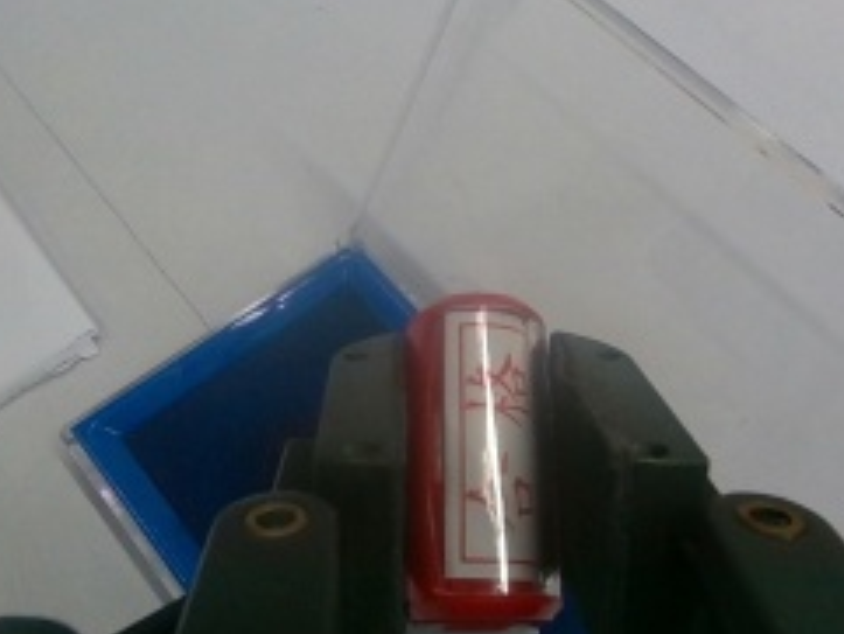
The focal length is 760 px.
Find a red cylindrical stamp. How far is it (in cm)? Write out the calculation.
Pixel: (485, 590)
Edges: (476, 295), (485, 628)
Span in the image = sqrt((485 - 476)**2 + (628 - 295)**2) = 333 px
Real span ~ 4.0 cm
Depth = focal length * real span / span in the image = 760 * 4.0 / 333 = 9.1 cm
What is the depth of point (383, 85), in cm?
24.6
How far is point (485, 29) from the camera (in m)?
0.26
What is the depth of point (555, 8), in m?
0.27
